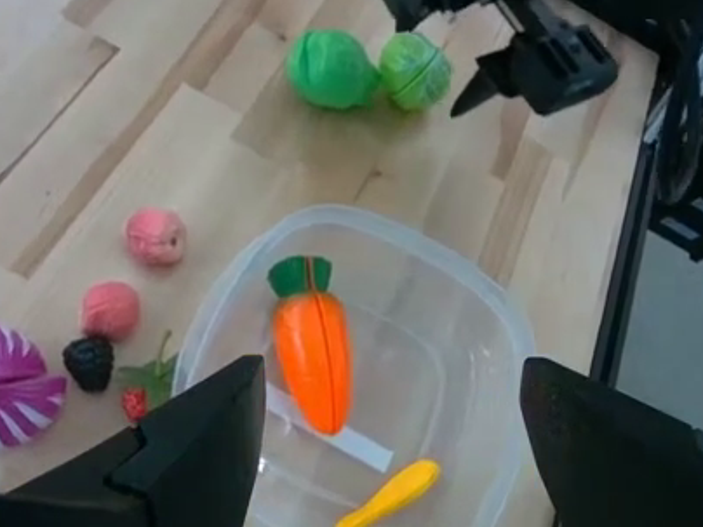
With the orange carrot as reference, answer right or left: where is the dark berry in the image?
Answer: Left.
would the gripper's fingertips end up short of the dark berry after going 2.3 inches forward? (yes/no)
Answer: Yes.
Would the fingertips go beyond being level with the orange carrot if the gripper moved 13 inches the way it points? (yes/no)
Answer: Yes.
